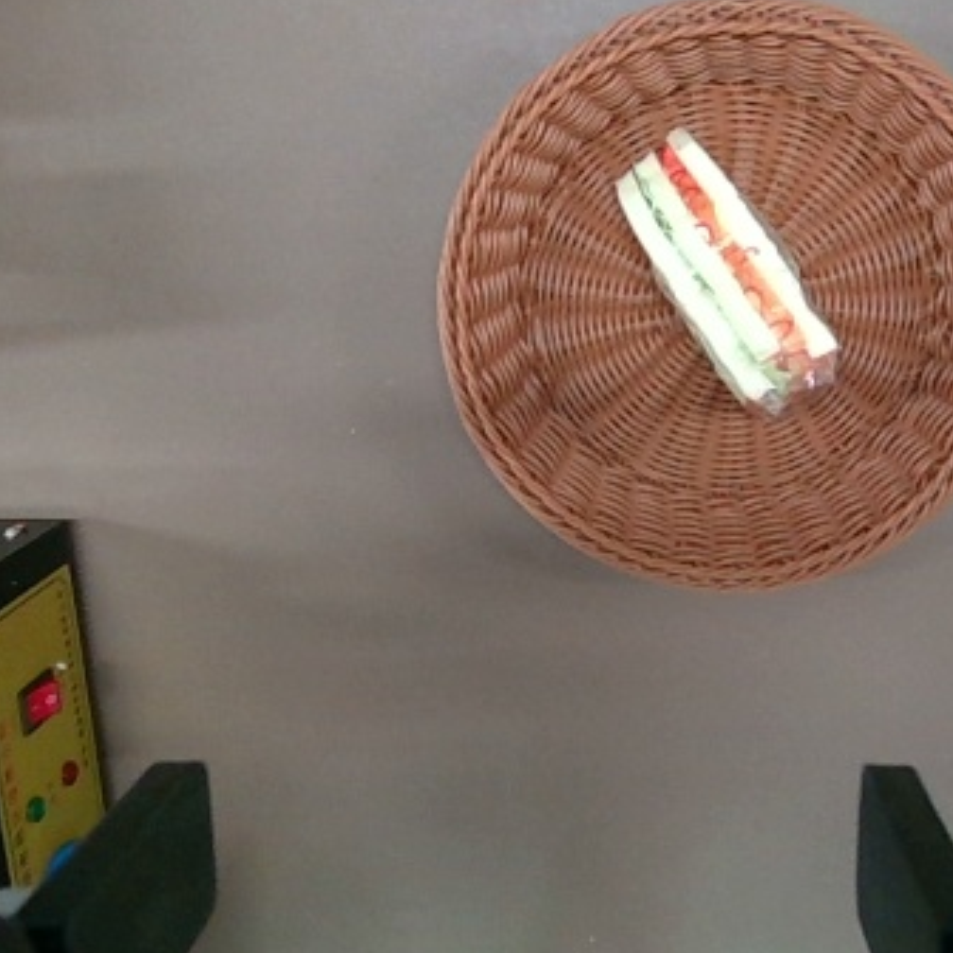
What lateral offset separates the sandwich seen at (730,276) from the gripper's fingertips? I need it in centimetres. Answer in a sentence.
The left-right offset of the sandwich seen at (730,276) with respect to the end effector is 6.1 cm right.
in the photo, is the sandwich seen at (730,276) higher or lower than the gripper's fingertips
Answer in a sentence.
The sandwich seen at (730,276) is higher in the photo.
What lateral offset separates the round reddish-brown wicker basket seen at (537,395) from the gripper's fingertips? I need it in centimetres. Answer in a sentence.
The left-right offset of the round reddish-brown wicker basket seen at (537,395) with respect to the end effector is 3.3 cm left.
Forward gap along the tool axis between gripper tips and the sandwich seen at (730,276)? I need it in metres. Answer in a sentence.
The sandwich seen at (730,276) lies ahead of the gripper tips, along the gripper axis, by 0.347 m.
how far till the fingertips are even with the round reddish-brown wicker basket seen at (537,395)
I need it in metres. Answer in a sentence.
Along the gripper's pointing direction, the round reddish-brown wicker basket seen at (537,395) lies ahead of the fingertips by 0.437 m.
